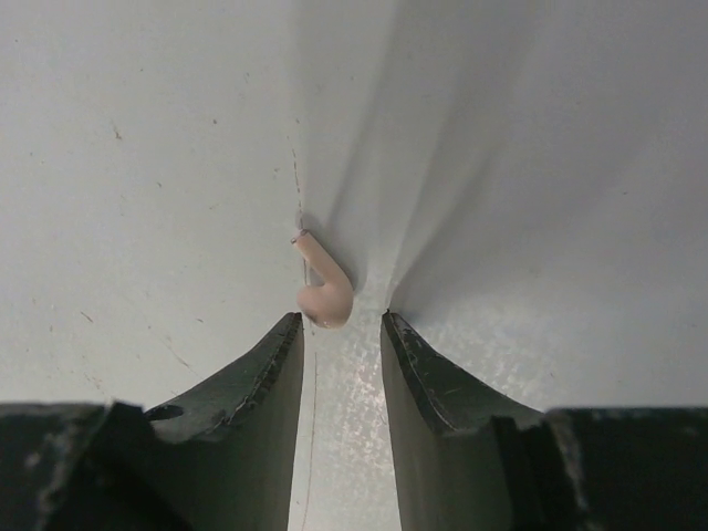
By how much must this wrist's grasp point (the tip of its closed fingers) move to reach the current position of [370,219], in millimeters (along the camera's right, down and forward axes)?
(8, -31, -16)

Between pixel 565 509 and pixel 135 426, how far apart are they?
0.106 feet

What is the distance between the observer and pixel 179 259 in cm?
17.3

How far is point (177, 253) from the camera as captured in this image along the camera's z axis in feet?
0.564

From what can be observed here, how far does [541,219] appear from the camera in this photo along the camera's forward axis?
0.115m

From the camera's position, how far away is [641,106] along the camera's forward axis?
3.75 inches

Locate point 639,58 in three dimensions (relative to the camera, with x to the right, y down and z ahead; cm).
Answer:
(5.5, -4.0, 9.1)

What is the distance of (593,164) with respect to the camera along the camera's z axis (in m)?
0.104

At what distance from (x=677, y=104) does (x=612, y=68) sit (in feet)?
0.047

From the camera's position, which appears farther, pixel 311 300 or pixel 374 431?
pixel 374 431

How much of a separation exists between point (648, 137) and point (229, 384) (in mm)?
97

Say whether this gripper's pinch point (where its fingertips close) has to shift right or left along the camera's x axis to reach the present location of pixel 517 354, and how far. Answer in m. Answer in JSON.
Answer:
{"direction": "right", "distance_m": 0.051}

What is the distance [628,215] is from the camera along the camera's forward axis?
0.350 ft

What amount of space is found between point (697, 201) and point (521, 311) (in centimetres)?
4.7

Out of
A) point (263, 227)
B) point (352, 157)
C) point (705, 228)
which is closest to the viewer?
point (705, 228)

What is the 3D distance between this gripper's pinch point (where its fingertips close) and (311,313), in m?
0.012

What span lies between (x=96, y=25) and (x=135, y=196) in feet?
0.178

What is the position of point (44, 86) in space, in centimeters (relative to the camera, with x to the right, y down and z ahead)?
(-10.2, -5.9, 15.4)

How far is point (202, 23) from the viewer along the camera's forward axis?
0.121m

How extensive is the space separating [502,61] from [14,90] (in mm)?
161

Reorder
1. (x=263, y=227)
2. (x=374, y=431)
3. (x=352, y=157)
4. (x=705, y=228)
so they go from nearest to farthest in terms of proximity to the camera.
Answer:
(x=705, y=228) → (x=352, y=157) → (x=263, y=227) → (x=374, y=431)

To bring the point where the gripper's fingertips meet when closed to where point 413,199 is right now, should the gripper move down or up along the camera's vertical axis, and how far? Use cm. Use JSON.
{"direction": "up", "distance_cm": 3.5}

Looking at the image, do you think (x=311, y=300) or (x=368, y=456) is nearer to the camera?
(x=311, y=300)

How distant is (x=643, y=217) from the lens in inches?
4.17

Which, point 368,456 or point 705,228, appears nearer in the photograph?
point 705,228

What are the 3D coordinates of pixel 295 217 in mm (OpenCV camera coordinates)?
(-18, -14, 143)

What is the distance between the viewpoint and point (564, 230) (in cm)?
11.4
